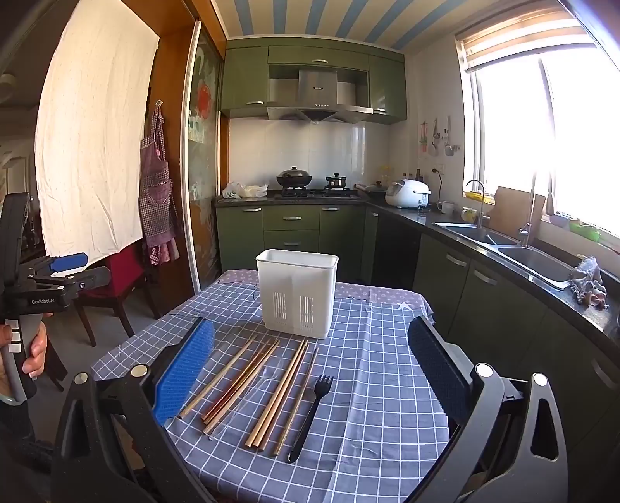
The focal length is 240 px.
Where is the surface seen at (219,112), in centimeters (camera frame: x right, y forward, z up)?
(-78.9, 173.9, 127.5)

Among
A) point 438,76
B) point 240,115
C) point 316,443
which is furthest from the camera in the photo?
point 240,115

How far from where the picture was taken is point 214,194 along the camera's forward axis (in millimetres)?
1889

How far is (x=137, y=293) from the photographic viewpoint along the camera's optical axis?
1.827 meters

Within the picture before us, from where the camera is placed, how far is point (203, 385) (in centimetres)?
31.7

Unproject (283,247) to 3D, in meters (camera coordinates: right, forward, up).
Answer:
(-0.212, 2.031, 0.068)

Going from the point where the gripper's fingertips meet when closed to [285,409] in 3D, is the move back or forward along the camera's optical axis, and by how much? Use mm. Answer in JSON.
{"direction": "forward", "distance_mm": 161}

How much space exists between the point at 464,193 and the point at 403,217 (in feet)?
1.947

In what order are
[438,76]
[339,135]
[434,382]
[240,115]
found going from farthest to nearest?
[339,135], [240,115], [438,76], [434,382]

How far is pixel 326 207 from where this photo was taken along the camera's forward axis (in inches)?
76.51

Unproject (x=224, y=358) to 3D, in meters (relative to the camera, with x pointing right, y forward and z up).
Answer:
(-0.149, 0.382, -0.186)

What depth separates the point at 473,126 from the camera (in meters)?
1.245

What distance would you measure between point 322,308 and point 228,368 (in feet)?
0.652

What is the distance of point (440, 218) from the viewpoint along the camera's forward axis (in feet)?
4.381

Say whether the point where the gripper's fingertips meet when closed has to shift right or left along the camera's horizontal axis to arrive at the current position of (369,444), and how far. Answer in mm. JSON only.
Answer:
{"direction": "right", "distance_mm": 78}

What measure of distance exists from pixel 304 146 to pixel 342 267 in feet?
4.179

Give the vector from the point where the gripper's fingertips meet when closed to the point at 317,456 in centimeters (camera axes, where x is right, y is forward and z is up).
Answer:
(1.0, 8.7, -21.1)

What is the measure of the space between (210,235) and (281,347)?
63.19 inches

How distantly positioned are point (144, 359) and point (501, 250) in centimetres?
121.7

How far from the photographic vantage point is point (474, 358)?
0.707m

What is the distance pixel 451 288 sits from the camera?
2.937 ft

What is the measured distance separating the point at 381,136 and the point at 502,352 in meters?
2.371

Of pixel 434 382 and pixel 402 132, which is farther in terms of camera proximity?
pixel 402 132

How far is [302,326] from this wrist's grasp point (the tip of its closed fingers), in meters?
0.331

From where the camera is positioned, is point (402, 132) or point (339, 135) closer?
point (402, 132)

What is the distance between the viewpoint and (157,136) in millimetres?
1111

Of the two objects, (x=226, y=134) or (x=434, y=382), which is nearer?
(x=434, y=382)
